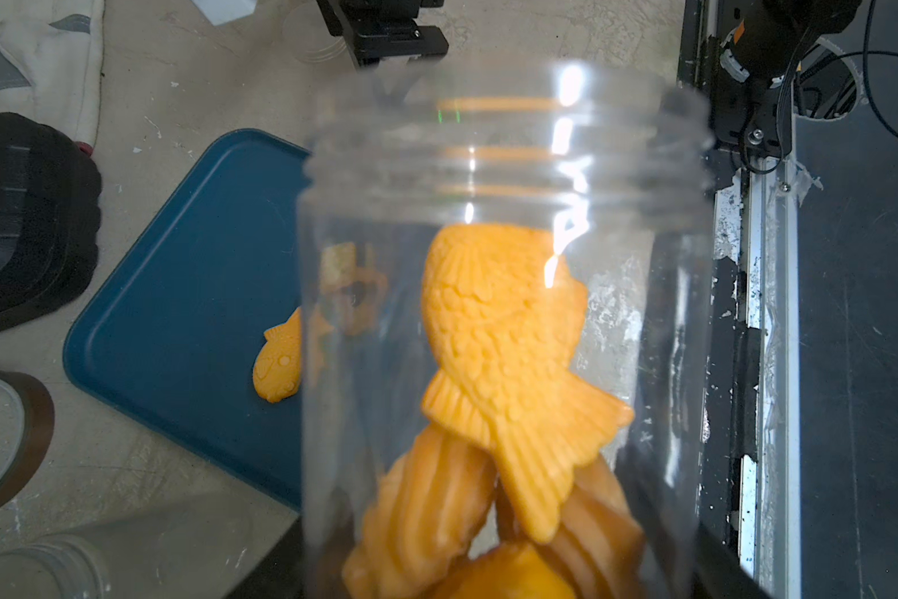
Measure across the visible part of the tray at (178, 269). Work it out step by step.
Actual size ~ 14.7 cm
Edges: (78, 316), (284, 320)
Size in the image = sqrt((284 - 78)**2 + (320 - 316)**2) = 206 px
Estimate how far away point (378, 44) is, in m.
0.23
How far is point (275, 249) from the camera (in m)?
0.32
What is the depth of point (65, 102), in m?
0.35
